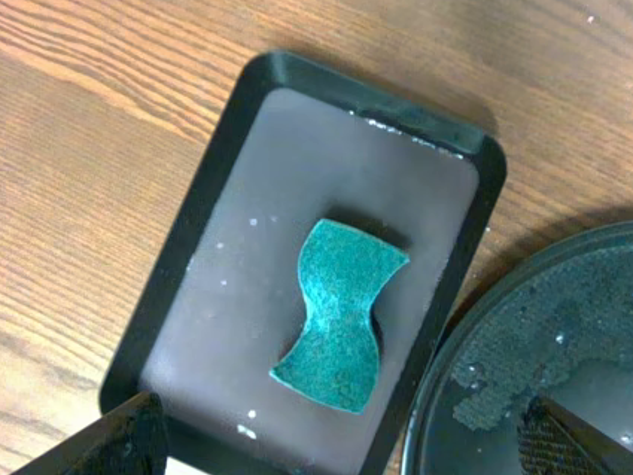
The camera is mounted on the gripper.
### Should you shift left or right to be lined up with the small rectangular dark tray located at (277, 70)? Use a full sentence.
Relative to the gripper, the small rectangular dark tray is on the left.

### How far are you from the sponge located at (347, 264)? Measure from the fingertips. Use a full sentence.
The separation between the fingertips and the sponge measures 22.7 centimetres.

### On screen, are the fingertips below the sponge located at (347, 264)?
Yes.

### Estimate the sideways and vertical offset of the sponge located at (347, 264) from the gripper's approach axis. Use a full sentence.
The in-plane displacement from the gripper axis to the sponge located at (347, 264) amounts to 0.3 centimetres right and 7.8 centimetres down.

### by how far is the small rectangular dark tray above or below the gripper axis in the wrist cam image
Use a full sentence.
On the wrist cam picture, the small rectangular dark tray is away from where the fingers aim, vertically, by 3.5 centimetres up.

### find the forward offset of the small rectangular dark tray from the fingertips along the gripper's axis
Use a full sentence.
The axial distance from the jaws to the small rectangular dark tray is 29.8 centimetres.

